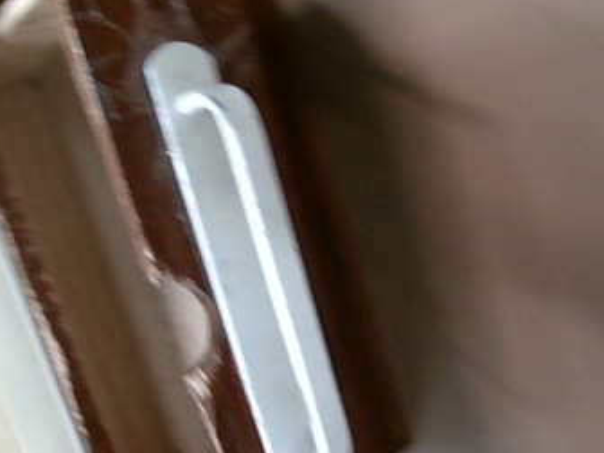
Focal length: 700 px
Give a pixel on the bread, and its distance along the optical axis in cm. I can't spot any bread.
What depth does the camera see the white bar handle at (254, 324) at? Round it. 29 centimeters
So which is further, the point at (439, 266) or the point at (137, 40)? the point at (439, 266)
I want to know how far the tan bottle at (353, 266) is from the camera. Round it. This photo doesn't show any tan bottle.
